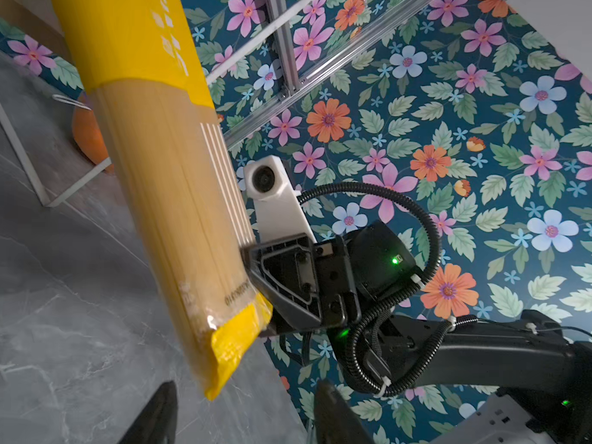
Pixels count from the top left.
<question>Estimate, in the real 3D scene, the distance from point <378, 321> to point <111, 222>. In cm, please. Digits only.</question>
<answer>35.9</answer>
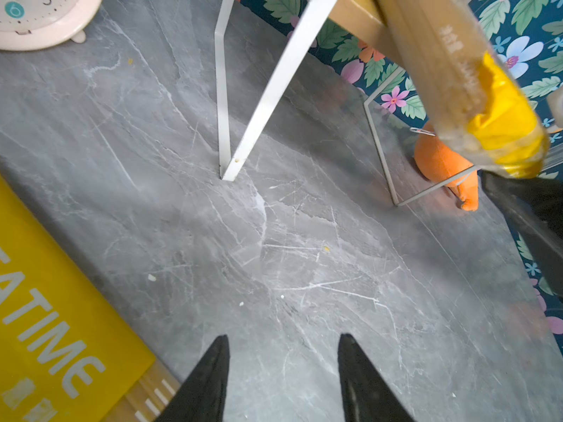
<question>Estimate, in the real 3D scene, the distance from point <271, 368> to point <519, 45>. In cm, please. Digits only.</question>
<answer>65.4</answer>
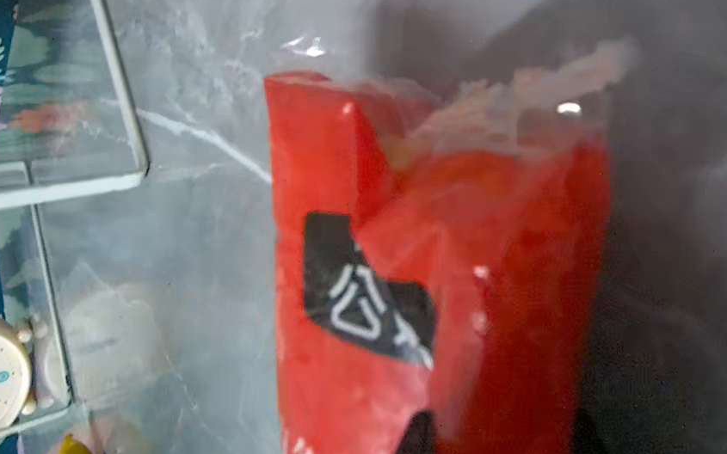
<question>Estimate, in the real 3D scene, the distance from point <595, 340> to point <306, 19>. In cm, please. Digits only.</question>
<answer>11.0</answer>
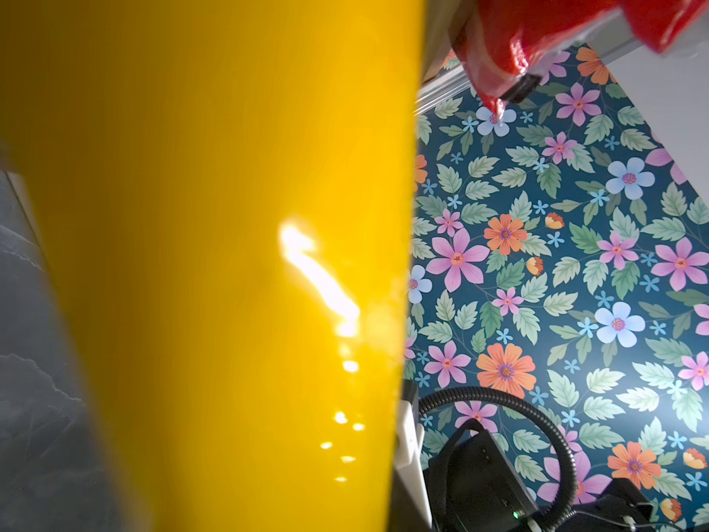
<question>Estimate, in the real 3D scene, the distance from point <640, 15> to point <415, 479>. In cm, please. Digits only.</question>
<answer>21.1</answer>
